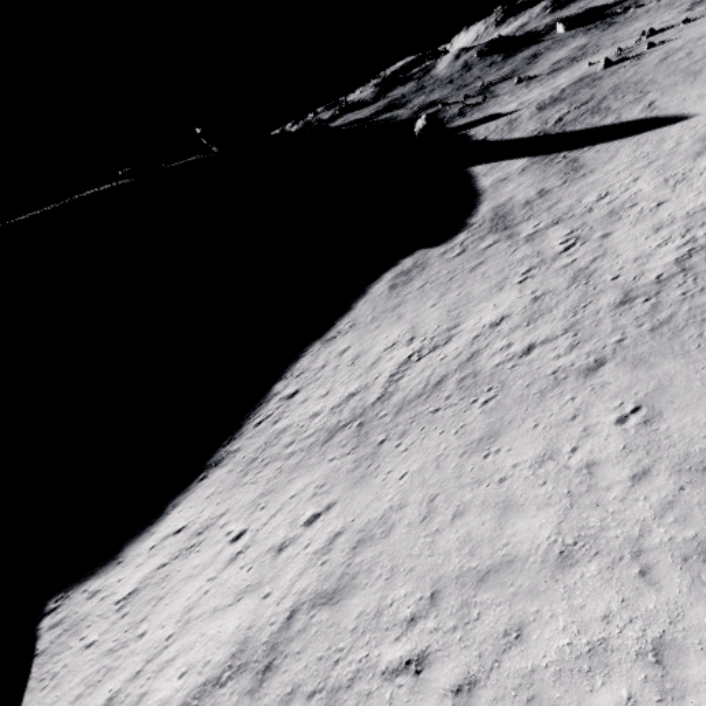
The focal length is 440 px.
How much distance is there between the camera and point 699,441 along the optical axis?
395 inches

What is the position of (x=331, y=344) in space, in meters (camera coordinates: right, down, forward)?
(-1.33, -0.56, 26.27)

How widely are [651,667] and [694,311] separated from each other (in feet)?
35.0

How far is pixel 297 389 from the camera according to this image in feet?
78.1

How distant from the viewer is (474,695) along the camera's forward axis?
808cm

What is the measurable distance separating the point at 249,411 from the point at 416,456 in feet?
42.0

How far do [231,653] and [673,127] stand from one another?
125 ft

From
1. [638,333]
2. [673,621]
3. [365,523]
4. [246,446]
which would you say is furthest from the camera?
[246,446]

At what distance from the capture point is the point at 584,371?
13.8 meters

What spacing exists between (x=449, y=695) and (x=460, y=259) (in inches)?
935

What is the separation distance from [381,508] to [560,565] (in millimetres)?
5336

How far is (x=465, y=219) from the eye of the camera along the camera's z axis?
114ft

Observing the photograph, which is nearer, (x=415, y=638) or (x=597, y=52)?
(x=415, y=638)

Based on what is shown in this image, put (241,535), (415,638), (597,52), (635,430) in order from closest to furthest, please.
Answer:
(415,638) → (635,430) → (241,535) → (597,52)

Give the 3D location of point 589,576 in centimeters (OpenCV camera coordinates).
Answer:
(454, 431, 881)

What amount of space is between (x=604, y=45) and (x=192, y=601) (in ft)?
315

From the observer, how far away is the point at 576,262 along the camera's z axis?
2049cm

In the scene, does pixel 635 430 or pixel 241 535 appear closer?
pixel 635 430

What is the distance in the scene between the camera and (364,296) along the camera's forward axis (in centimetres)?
3039

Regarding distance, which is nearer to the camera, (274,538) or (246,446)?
(274,538)

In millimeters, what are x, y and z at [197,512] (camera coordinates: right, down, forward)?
(-6803, 6930, 18996)

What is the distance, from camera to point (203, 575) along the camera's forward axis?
50.2 feet

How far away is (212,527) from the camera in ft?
57.5
